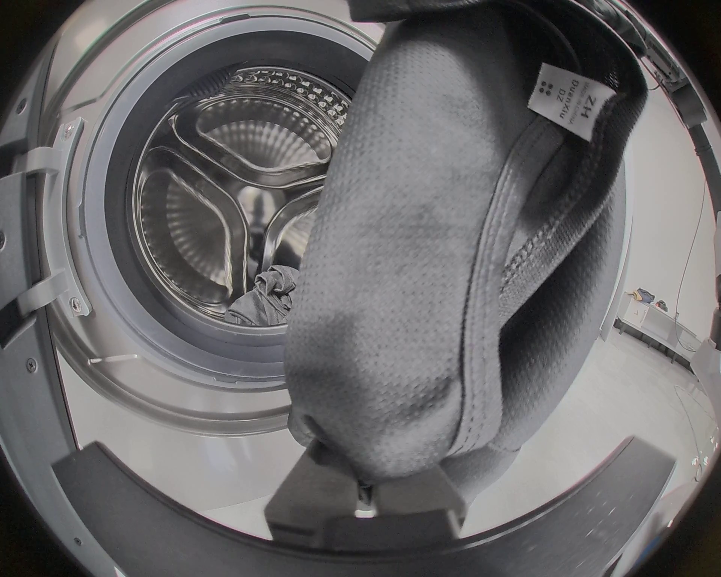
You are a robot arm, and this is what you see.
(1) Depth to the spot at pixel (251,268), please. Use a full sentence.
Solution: From the viewpoint of this photo, the spot at pixel (251,268) is 384 millimetres away.
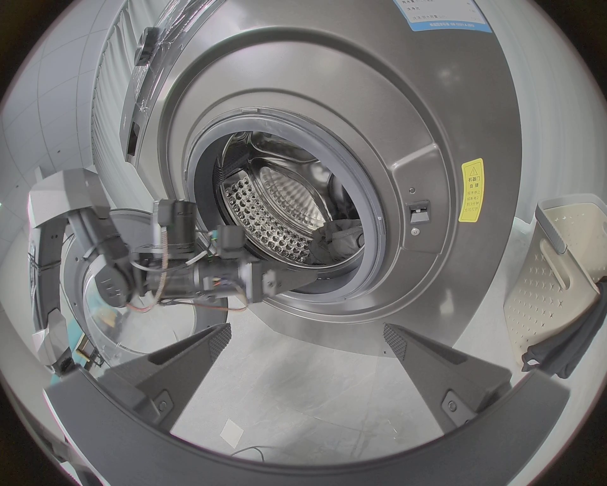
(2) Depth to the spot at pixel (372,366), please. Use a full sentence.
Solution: From the viewpoint of this photo, the spot at pixel (372,366) is 394 millimetres away.
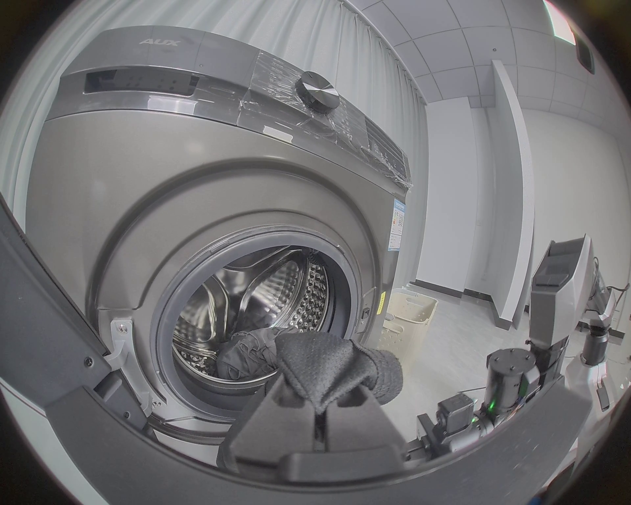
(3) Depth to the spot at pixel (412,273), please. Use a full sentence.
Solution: From the viewpoint of this photo, the spot at pixel (412,273) is 2143 millimetres away.
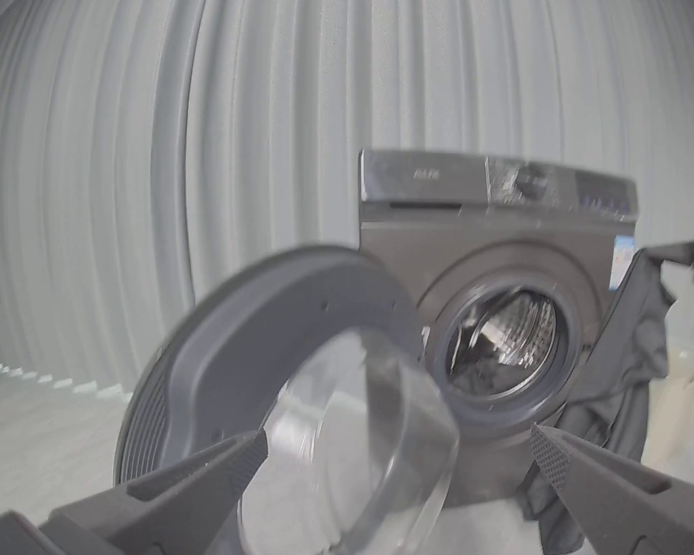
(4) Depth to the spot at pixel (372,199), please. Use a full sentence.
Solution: From the viewpoint of this photo, the spot at pixel (372,199) is 443 millimetres away.
